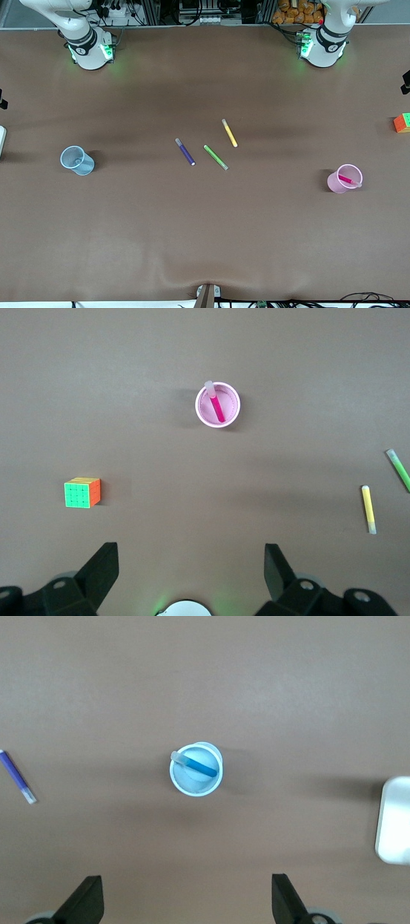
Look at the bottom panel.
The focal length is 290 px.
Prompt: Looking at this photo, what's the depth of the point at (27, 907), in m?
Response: 0.68 metres

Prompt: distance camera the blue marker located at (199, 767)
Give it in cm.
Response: 53 centimetres

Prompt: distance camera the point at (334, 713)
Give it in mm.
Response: 539 millimetres

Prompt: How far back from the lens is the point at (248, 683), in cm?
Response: 55 centimetres

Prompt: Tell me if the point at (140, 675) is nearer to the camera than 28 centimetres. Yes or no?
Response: No

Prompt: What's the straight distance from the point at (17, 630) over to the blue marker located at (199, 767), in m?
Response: 0.47 metres

